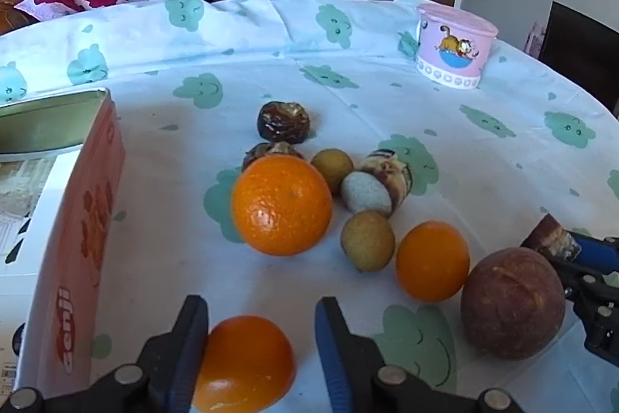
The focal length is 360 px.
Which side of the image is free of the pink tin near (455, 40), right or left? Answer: Left.
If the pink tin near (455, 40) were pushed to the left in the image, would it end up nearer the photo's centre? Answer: Yes.
